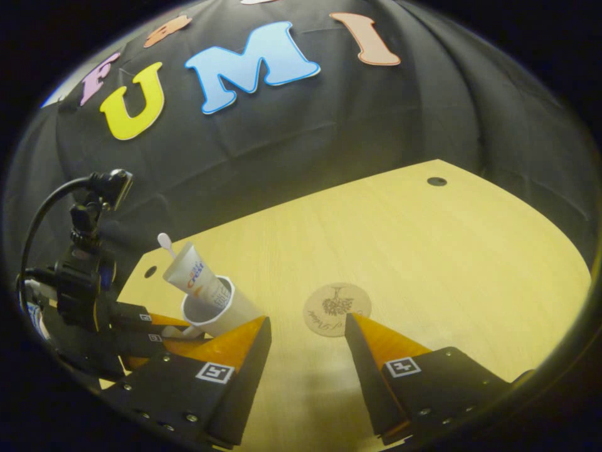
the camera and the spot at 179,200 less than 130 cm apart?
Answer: Yes.
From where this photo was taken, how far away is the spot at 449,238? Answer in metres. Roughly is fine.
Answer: 0.25
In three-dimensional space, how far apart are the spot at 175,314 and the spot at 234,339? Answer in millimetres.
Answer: 298
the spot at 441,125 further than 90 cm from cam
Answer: No.
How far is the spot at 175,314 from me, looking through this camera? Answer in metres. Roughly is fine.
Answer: 0.30
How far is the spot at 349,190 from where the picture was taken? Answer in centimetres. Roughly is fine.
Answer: 51
